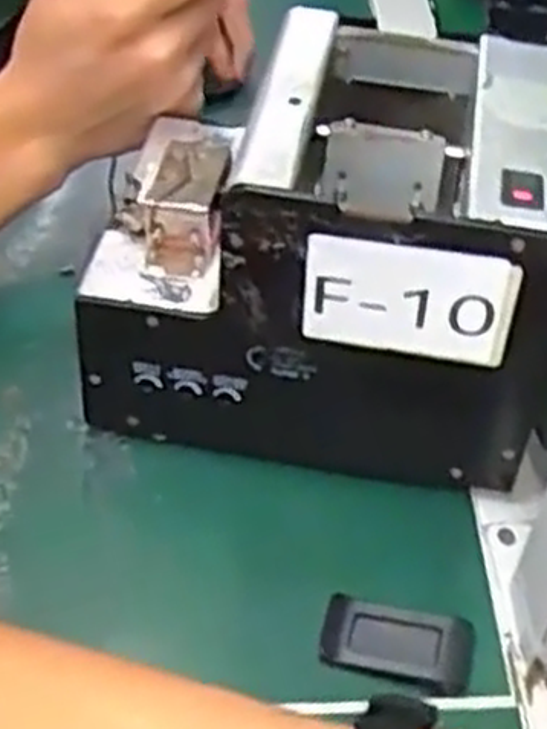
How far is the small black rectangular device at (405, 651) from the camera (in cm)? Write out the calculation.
Opposite edges: (320, 631), (472, 661)
Physical size ≈ 5.7 cm
Size in the image = sqrt((472 - 320)^2 + (661 - 631)^2) = 155 px
Focal length ≈ 1140 px
Depth = focal length * physical size / size in the image = 1140 * 5.7 / 155 = 41.9 cm
